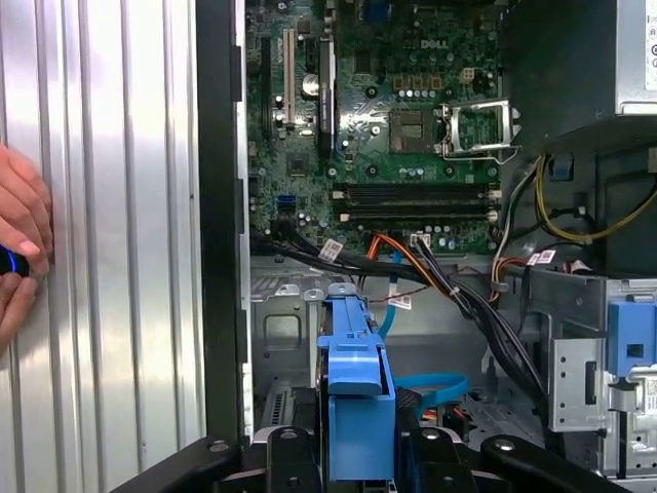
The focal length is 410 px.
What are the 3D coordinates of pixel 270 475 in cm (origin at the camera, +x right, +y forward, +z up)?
(-1.3, 9.2, -5.1)

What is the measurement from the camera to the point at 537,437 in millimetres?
332

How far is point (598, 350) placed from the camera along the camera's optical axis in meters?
0.258

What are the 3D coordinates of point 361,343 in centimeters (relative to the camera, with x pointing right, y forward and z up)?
(1.3, 15.0, -3.4)

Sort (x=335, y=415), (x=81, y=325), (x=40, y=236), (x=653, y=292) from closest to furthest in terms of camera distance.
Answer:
(x=335, y=415)
(x=653, y=292)
(x=40, y=236)
(x=81, y=325)

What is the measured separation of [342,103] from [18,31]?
316 mm

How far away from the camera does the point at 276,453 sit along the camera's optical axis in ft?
0.332

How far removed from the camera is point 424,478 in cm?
9.1

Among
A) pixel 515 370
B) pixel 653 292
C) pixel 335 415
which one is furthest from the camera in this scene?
pixel 515 370

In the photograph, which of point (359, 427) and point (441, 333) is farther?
point (441, 333)

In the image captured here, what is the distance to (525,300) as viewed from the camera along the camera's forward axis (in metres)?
0.331

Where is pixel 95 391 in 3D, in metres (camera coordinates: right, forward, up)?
(-0.231, 0.405, -0.141)

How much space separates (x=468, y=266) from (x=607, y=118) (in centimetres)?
17.8

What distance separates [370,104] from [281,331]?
0.236m

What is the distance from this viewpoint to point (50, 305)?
400mm

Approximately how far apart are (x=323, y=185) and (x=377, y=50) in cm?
13.8

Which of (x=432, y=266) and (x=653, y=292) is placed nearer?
(x=653, y=292)

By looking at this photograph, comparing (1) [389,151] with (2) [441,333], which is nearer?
(1) [389,151]

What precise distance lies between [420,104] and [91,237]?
34.5cm

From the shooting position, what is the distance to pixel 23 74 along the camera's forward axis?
15.21 inches

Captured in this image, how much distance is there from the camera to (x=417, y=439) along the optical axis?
4.39 inches

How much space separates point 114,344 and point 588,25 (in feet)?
1.582

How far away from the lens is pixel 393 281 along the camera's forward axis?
1.158 feet
